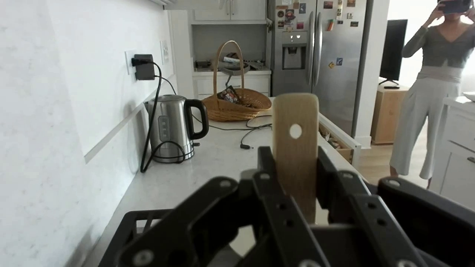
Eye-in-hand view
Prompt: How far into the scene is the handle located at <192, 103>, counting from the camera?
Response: 822 mm.

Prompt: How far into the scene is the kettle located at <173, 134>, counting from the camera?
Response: 805 mm.

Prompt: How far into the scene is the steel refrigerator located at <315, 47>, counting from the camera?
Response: 2654 mm.

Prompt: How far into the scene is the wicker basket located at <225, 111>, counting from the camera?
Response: 1161 mm.

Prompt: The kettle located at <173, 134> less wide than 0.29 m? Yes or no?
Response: Yes.

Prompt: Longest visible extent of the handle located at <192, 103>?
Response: 122 mm.

